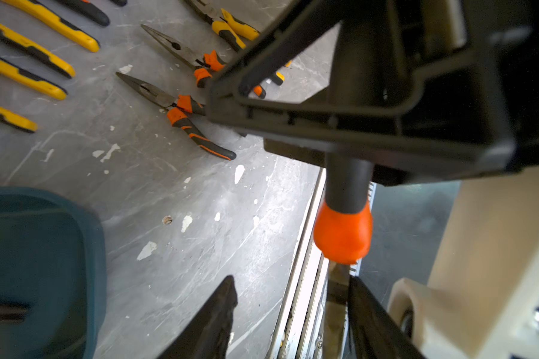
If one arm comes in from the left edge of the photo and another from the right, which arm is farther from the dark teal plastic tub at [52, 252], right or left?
right
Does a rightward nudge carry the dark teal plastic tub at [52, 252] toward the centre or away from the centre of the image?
toward the centre
